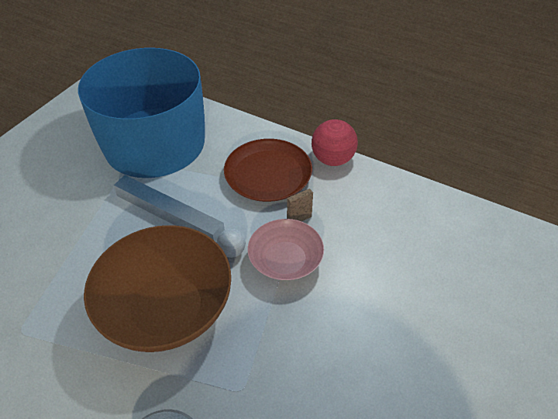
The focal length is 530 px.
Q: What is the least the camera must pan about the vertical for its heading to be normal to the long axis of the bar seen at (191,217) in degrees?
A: 31 degrees
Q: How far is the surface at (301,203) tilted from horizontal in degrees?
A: 90 degrees
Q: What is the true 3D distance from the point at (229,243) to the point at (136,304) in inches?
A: 6 inches
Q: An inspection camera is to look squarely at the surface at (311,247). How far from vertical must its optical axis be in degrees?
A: 40 degrees
